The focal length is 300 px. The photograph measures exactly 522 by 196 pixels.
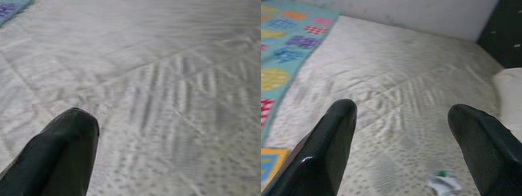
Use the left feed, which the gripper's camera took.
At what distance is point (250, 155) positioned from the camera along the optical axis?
0.505 metres

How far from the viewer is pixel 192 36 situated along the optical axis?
83.7 cm

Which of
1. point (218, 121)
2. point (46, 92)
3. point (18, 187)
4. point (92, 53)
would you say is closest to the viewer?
point (18, 187)

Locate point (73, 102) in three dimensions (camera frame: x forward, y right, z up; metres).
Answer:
(0.643, -0.119, -0.010)

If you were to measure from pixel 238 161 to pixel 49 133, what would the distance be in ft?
1.564

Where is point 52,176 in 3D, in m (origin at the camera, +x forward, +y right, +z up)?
(0.067, -0.017, -0.017)

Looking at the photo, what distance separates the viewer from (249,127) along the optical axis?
21.91 inches

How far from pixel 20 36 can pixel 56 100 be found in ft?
1.031

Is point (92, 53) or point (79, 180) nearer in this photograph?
point (79, 180)

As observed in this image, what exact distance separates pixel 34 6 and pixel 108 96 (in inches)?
20.97

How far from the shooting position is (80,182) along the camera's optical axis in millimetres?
85

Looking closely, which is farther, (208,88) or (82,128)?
(208,88)

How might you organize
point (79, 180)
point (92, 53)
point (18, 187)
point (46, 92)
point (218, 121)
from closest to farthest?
point (18, 187), point (79, 180), point (218, 121), point (46, 92), point (92, 53)

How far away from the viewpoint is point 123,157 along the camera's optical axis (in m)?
0.521

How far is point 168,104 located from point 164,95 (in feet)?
0.097

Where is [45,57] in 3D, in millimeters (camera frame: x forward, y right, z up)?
(787, -211, 101)

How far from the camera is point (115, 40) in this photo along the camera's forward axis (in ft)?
2.747

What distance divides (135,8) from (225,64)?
1.296 feet

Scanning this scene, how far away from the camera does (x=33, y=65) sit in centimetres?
76.0

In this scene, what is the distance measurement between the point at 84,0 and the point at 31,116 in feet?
1.854

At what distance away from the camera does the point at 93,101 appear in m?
0.642

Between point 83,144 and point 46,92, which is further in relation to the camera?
point 46,92

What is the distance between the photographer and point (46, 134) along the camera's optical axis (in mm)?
79
